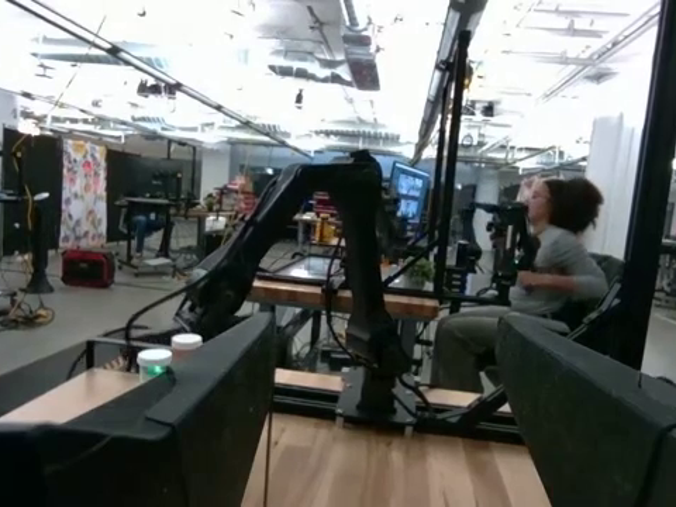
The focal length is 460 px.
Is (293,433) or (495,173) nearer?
(293,433)

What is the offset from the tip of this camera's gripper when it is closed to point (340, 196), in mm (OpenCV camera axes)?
(-11, -96, 499)

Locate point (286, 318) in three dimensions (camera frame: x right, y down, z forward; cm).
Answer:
(-22.9, 29.3, 205.5)

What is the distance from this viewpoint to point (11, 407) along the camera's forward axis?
2197 mm

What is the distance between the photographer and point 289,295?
5.762ft

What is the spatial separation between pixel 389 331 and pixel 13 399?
240.0 centimetres

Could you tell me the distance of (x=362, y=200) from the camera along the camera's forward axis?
0.61 meters

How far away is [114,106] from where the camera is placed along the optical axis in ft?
16.78

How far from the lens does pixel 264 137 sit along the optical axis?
17.070 ft

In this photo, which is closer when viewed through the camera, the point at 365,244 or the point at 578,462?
the point at 578,462

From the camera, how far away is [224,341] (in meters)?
0.09

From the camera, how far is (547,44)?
396.5 cm

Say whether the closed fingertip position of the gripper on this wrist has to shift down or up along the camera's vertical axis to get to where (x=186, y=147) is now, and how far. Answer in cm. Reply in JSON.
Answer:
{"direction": "up", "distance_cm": 124.1}

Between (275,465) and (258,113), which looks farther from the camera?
(258,113)

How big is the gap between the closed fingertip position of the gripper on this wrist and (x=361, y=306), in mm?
570

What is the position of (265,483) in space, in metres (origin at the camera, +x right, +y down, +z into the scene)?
(-0.087, 0.279, 0.550)

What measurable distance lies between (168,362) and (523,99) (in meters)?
4.98

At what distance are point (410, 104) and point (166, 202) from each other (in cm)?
292.2

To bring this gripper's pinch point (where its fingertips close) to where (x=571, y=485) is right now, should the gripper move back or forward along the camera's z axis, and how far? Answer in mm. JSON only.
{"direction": "back", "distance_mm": 33}

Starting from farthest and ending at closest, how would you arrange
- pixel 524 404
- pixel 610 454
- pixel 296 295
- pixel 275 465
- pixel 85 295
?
pixel 85 295 > pixel 296 295 > pixel 275 465 > pixel 524 404 > pixel 610 454

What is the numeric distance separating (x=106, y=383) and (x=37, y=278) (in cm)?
415.4

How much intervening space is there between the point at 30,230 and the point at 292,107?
2.77m

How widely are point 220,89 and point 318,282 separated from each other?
3.98 m

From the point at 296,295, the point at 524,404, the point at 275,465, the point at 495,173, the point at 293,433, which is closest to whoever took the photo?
the point at 524,404

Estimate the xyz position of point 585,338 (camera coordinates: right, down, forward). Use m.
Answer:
(0.371, 0.128, 0.667)

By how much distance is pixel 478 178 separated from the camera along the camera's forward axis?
15.827 feet

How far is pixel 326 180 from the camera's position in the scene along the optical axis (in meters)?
0.61
